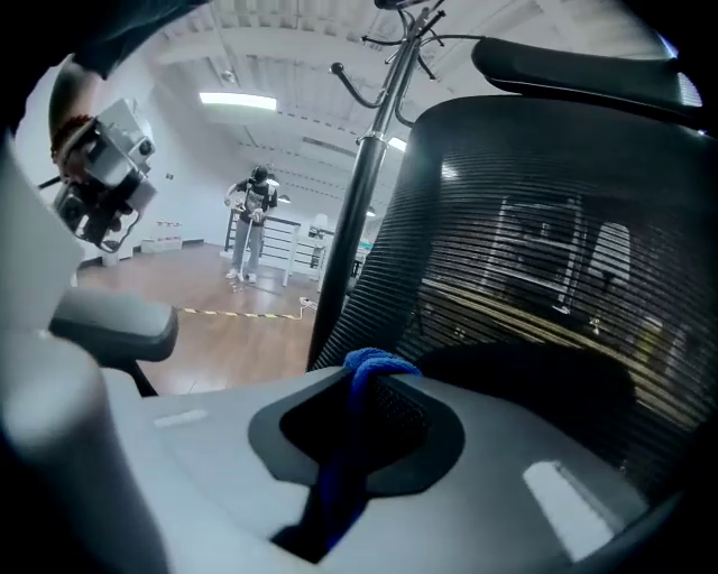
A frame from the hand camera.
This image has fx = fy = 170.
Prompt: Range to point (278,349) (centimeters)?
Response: 109.4 cm

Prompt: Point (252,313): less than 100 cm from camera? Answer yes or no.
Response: no

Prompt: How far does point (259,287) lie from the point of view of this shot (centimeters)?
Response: 208.0 cm

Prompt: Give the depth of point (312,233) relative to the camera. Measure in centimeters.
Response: 254.8 cm

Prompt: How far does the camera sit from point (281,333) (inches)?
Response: 50.4 in

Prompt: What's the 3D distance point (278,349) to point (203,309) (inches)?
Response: 32.4 in

